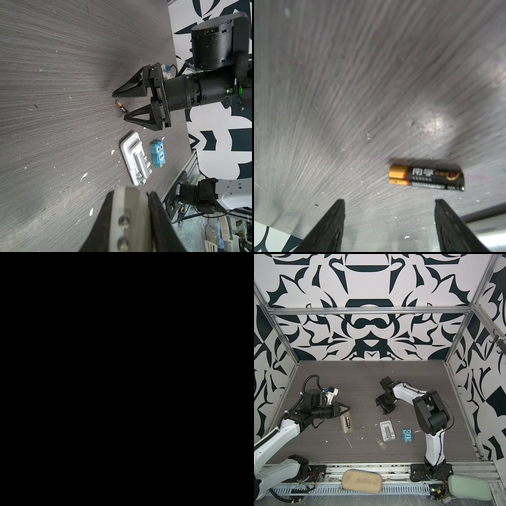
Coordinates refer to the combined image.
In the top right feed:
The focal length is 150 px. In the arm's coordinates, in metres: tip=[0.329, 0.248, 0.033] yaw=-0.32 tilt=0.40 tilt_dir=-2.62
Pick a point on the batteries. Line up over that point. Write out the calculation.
Batteries: at (426, 177)
Spot straight below the gripper: (395, 179)
Error right in the image ≈ 0.020 m
Error up in the image ≈ 0.020 m
Image right, in the arm's axes = (cos(yaw), sin(yaw)) = (cos(-0.32), sin(-0.32)) = (0.949, -0.315)
Image up, in the arm's axes = (-sin(yaw), cos(yaw)) = (0.315, 0.949)
Move = error right * image right + error up * image up = 0.020 * (0.949, -0.315) + 0.020 * (0.315, 0.949) = (0.025, 0.013) m
New position = tip + move = (0.329, 0.248) + (0.025, 0.013) = (0.354, 0.261) m
Distance to move = sqrt(0.025^2 + 0.013^2) = 0.028 m
Lined up already (within 0.02 m)? 0.028 >= 0.02, so no
